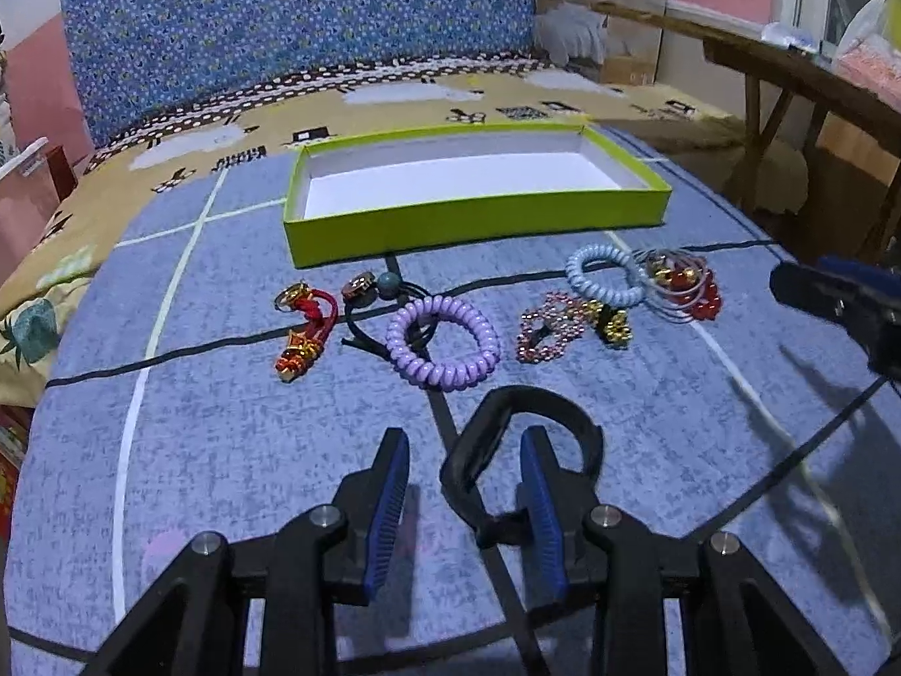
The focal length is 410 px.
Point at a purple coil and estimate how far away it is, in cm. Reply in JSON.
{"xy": [448, 376], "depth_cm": 17.1}
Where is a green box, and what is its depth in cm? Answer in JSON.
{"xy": [371, 194], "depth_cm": 30.5}
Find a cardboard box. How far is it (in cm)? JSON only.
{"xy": [605, 49], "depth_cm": 99.8}
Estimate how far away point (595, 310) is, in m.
0.206
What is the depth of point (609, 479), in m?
0.146
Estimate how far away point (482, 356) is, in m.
0.179
